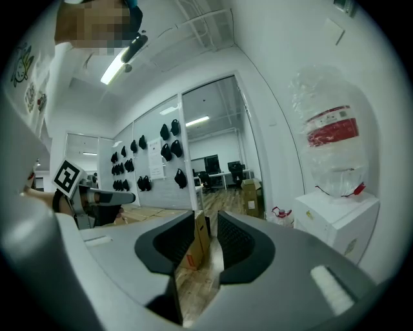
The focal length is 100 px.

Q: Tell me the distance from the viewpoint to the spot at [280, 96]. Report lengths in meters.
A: 0.64
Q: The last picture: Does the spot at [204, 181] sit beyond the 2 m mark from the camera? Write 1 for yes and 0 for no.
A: 1
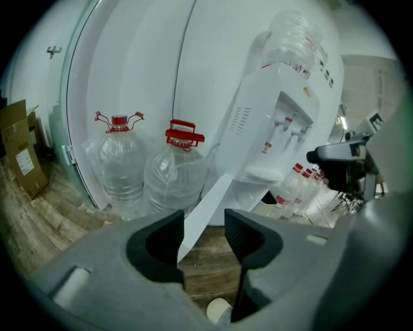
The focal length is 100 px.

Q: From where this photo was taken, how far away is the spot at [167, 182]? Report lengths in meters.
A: 0.27
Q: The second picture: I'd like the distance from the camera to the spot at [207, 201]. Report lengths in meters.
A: 0.25
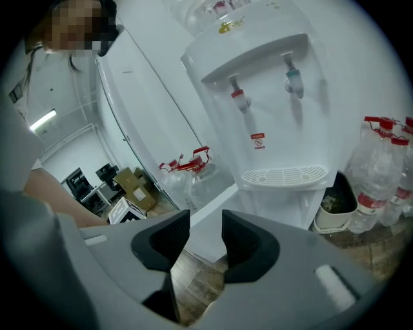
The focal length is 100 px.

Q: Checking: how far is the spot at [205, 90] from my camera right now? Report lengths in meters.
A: 0.20
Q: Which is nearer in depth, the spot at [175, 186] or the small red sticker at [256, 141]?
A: small red sticker at [256, 141]
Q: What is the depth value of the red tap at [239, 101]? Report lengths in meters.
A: 0.16
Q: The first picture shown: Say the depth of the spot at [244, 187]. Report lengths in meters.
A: 1.70
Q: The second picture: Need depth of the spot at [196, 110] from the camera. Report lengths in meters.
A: 0.45
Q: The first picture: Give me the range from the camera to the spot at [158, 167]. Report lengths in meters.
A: 1.47
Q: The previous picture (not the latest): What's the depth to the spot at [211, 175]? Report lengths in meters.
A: 0.60
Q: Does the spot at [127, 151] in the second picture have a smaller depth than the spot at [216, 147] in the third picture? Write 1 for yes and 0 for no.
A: 1
